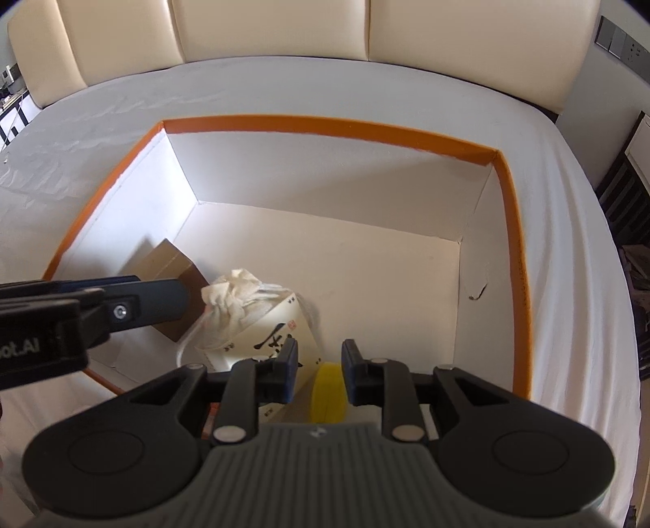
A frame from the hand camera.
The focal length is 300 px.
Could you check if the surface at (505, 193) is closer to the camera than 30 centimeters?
Yes.
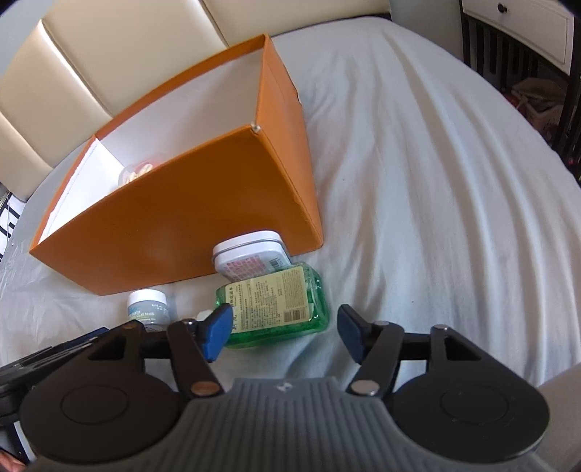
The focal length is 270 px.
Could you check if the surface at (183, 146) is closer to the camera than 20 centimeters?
No.
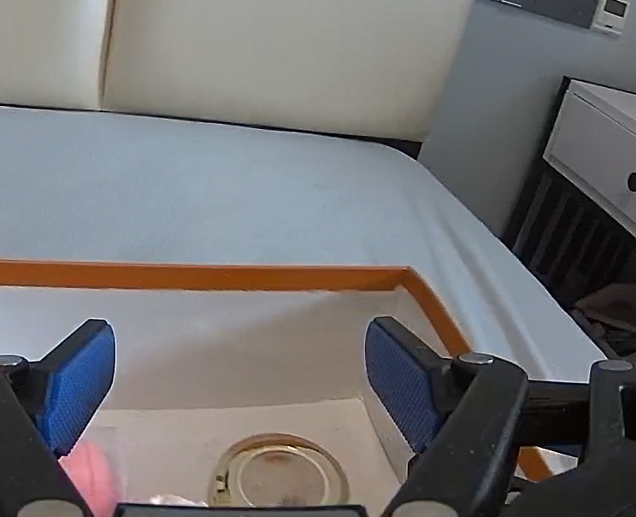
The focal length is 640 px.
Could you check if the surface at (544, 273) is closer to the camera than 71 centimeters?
No.
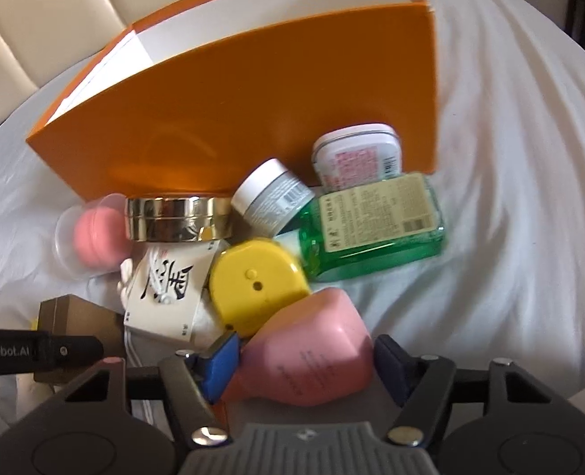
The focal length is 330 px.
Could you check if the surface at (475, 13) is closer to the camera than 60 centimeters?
Yes.
